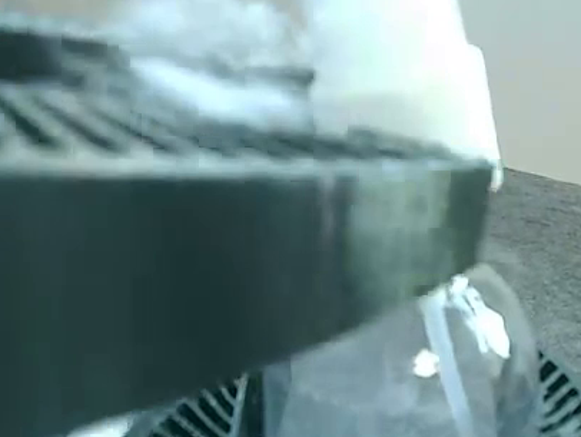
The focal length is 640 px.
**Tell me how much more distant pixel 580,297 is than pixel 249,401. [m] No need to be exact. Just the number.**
0.23

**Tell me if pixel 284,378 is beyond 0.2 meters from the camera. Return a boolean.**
False

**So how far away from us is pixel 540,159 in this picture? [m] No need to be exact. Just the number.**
0.45

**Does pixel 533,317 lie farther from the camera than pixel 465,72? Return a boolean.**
True

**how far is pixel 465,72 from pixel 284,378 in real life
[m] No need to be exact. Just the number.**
0.06

